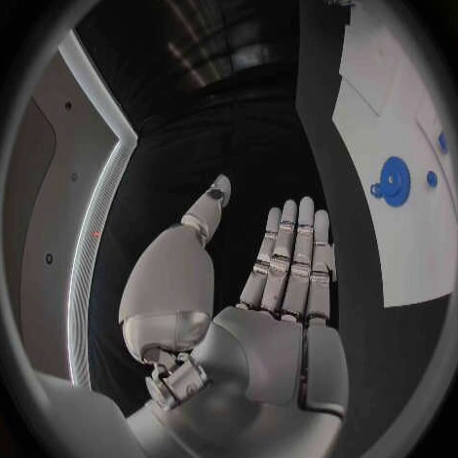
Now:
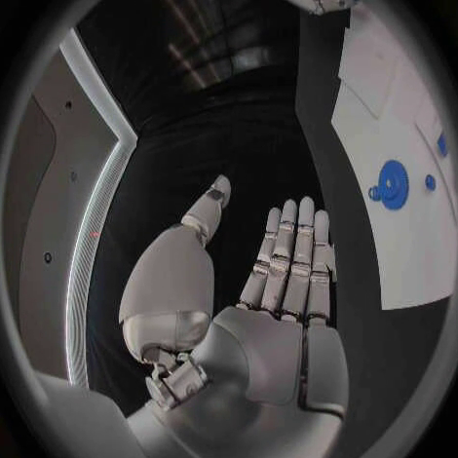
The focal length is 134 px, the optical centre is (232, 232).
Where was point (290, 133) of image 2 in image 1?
[291, 132]
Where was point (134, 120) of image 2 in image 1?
[134, 120]
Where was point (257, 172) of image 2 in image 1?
[258, 171]
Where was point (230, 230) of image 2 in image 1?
[230, 229]
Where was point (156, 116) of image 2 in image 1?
[156, 115]
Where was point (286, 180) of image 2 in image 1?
[287, 179]
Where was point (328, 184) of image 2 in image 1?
[329, 182]
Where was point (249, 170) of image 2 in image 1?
[250, 168]
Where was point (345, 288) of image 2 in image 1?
[346, 288]
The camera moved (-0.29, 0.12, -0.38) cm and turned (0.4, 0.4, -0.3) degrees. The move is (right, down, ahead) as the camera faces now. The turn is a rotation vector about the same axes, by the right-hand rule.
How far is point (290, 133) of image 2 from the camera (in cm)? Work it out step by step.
Match in image 1: (291, 132)
Lens distortion: too large to triangulate
Depth: about 77.1 cm
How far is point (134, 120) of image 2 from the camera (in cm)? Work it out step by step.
Match in image 1: (134, 120)
Lens distortion: too large to triangulate
Depth: about 115.8 cm
